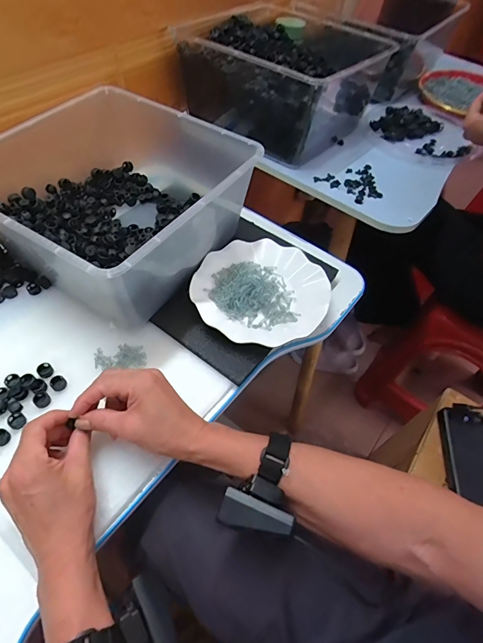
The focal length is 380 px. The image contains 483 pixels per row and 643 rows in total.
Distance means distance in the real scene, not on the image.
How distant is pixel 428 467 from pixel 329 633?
33.0 cm

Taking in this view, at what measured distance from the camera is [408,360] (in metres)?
1.273

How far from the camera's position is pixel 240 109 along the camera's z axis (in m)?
0.647

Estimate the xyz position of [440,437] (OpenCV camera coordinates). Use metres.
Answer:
(0.338, 0.196, 0.649)

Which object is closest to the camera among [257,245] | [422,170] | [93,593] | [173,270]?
[93,593]

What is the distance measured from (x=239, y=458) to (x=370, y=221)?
0.415 metres

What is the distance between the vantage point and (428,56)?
1.058 metres

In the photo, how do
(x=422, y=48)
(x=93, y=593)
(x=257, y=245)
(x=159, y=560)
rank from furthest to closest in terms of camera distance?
(x=422, y=48) → (x=257, y=245) → (x=159, y=560) → (x=93, y=593)

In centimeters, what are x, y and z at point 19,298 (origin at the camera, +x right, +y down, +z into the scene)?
(-30.6, -3.2, 52.7)

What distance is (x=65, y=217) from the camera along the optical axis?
22.37 inches

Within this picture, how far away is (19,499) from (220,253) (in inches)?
15.23

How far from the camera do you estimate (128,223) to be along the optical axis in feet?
2.014

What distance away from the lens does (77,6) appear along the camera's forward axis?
51.3cm

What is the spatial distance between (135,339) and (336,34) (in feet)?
2.869

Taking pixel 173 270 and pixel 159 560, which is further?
pixel 173 270

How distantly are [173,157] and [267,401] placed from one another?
28.96 inches

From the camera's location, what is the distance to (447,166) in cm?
70.0

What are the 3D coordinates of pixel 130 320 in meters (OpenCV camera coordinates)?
(-0.140, -0.001, 0.480)

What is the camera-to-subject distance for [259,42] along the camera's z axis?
2.328 feet

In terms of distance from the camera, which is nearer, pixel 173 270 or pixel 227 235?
pixel 173 270

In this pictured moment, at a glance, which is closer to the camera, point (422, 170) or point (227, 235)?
point (227, 235)

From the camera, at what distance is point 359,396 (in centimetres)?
121.5

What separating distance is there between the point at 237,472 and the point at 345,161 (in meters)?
0.567
